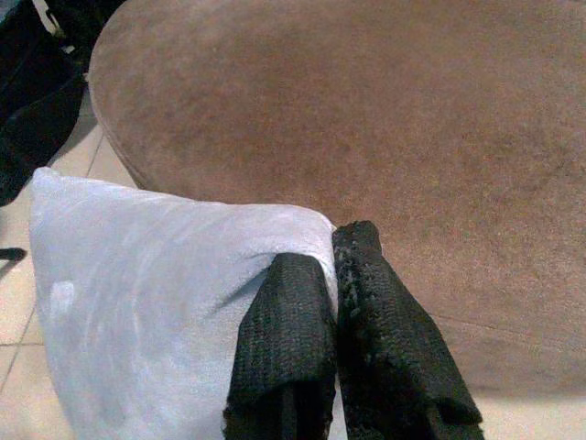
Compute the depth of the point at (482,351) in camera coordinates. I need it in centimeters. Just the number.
20.5

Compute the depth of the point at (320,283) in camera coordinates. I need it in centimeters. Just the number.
7.1

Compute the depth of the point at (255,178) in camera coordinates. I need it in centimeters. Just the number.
23.6

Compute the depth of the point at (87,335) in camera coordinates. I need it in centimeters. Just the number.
17.0

